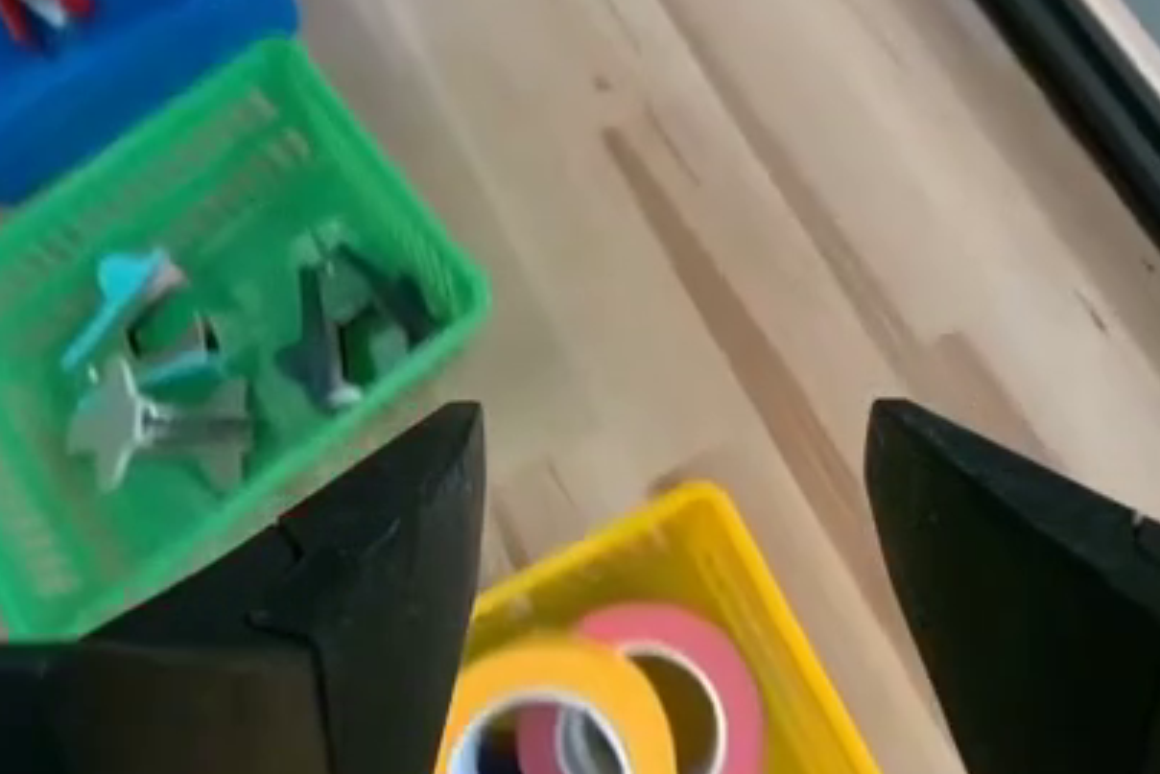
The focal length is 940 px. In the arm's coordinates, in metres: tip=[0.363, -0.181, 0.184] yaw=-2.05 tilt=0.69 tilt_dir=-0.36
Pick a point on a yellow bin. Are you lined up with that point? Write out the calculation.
Yellow bin: at (677, 553)
Going straight down, the gripper lands at: (698, 524)
Gap right in the image ~ -0.006 m
Gap up in the image ~ -0.005 m
Image right, in the arm's axes = (cos(yaw), sin(yaw)) = (cos(-2.05), sin(-2.05)) = (-0.461, -0.887)
Image up, in the arm's axes = (-sin(yaw), cos(yaw)) = (0.887, -0.461)
Move = gap right * image right + gap up * image up = -0.006 * (-0.461, -0.887) + (-0.005) * (0.887, -0.461) = (-0.002, 0.008) m
Goal = tip + move = (0.363, -0.181) + (-0.002, 0.008) = (0.361, -0.173) m
Length of the move = sqrt((-0.002)**2 + 0.008**2) = 0.008 m
Lined up (within 0.02 m)? 0.008 < 0.02, so yes
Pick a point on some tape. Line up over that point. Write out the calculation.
Tape: at (548, 668)
Going straight down, the gripper lands at: (698, 524)
Gap right in the image ~ -0.034 m
Gap up in the image ~ -0.034 m
Image right, in the arm's axes = (cos(yaw), sin(yaw)) = (cos(-2.05), sin(-2.05)) = (-0.461, -0.887)
Image up, in the arm's axes = (-sin(yaw), cos(yaw)) = (0.887, -0.461)
Move = gap right * image right + gap up * image up = -0.034 * (-0.461, -0.887) + (-0.034) * (0.887, -0.461) = (-0.014, 0.046) m
Goal = tip + move = (0.363, -0.181) + (-0.014, 0.046) = (0.349, -0.135) m
Length of the move = sqrt((-0.014)**2 + 0.046**2) = 0.048 m
Lined up already (within 0.02 m)? 0.048 >= 0.02, so no
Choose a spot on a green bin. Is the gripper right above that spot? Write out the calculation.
Green bin: at (254, 165)
Going straight down, the gripper lands at: (698, 524)
Gap right in the image ~ -0.144 m
Gap up in the image ~ 0.118 m
Image right, in the arm's axes = (cos(yaw), sin(yaw)) = (cos(-2.05), sin(-2.05)) = (-0.461, -0.887)
Image up, in the arm's axes = (-sin(yaw), cos(yaw)) = (0.887, -0.461)
Move = gap right * image right + gap up * image up = -0.144 * (-0.461, -0.887) + 0.118 * (0.887, -0.461) = (0.171, 0.073) m
Goal = tip + move = (0.363, -0.181) + (0.171, 0.073) = (0.534, -0.108) m
Length of the move = sqrt(0.171**2 + 0.073**2) = 0.186 m
Lined up (within 0.02 m)? 0.186 >= 0.02, so no
